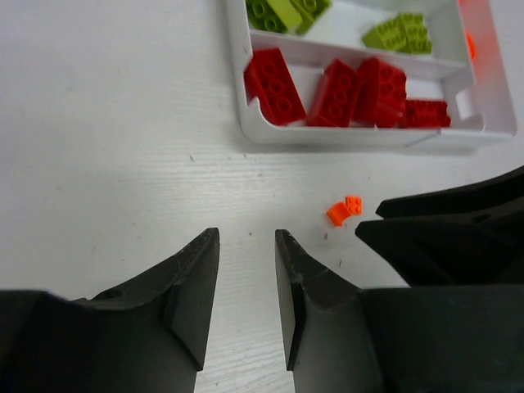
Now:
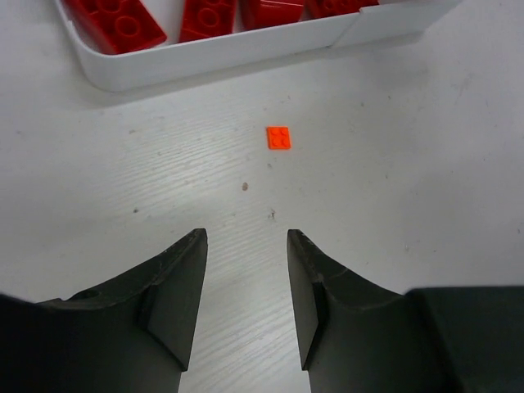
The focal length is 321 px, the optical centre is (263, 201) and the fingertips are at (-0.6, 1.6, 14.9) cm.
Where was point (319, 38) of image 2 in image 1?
[402, 140]
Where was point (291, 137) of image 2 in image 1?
[362, 207]
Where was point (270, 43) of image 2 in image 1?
[369, 138]
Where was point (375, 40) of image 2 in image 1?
[438, 148]
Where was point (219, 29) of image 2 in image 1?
[340, 121]
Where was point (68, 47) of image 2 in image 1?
[235, 106]
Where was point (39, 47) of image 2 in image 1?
[217, 101]
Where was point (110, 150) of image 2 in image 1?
[243, 184]
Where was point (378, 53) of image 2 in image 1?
[439, 158]
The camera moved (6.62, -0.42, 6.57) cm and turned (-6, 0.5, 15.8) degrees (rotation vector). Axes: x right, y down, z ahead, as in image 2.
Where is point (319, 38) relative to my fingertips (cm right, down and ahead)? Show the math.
In image 1: (402, 140)
Lens distortion: small
Corrected for the turn = (402, 140) rotated by (6, -0.5, -15.8) degrees = (376, 68)
Disparity in x = 376 - 319 = 57 px
Pixels from centre = 376 - 263 = 113 px
Depth = (focal length · move right - pixels from centre · move ahead) / disparity = (321 · 6.62 - 113 · 6.57) / 57 = (2125.02 - 742.41) / 57 = 1382.61 / 57 = 24.3 cm
Right of the camera = (x - centre x) · depth / focal length = (319 - 263) · 24.3 / 321 = 4.2 cm
Down from the camera = (y - centre y) · depth / focal length = (38 - 201) · 24.3 / 321 = -12.3 cm
Offset = (right, down, depth) - fingertips = (4.2, -12.3, 24.3) - (-0.6, 1.6, 14.9) = (4.8, -13.9, 9.4) cm
If I closed now, would that point be between the fingertips? no
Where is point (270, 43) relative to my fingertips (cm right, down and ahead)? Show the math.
In image 1: (369, 138)
Lens distortion: small
Corrected for the turn = (369, 138) rotated by (6, -0.5, -15.8) degrees = (343, 76)
Disparity in x = 343 - 270 = 73 px
Pixels from centre = 343 - 263 = 80 px
Depth = (focal length · move right - pixels from centre · move ahead) / disparity = (321 · 6.62 - 80 · 6.57) / 73 = (2125.02 - 525.6) / 73 = 1599.42 / 73 = 21.9 cm
Right of the camera = (x - centre x) · depth / focal length = (270 - 263) · 21.9 / 321 = 0.5 cm
Down from the camera = (y - centre y) · depth / focal length = (43 - 201) · 21.9 / 321 = -10.8 cm
Offset = (right, down, depth) - fingertips = (0.5, -10.8, 21.9) - (-0.6, 1.6, 14.9) = (1.1, -12.4, 7.0) cm
If I closed now, would that point be between the fingertips? no
